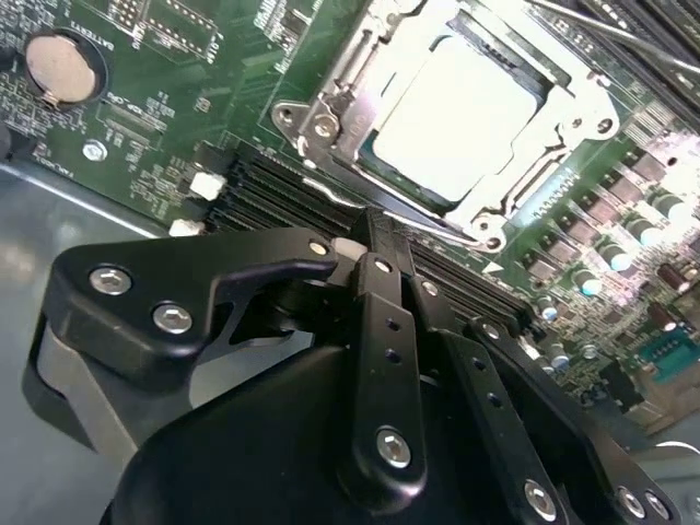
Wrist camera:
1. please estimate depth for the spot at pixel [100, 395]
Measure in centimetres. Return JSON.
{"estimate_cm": 6.5}
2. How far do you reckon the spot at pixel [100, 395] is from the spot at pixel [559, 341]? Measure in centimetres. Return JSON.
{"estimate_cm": 19.9}
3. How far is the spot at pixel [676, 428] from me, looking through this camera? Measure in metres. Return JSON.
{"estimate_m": 0.192}
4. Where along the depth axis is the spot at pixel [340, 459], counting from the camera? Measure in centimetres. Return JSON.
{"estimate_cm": 6.2}
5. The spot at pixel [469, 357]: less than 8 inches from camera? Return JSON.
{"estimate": true}
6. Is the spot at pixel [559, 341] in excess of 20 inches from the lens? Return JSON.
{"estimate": false}
